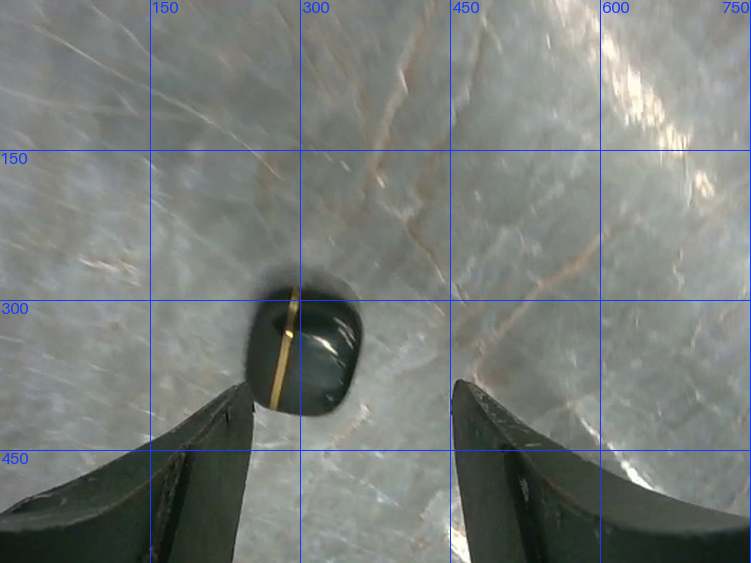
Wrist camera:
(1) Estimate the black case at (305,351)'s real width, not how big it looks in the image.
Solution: 4.3 cm.
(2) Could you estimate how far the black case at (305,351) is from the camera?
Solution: 21.4 cm.
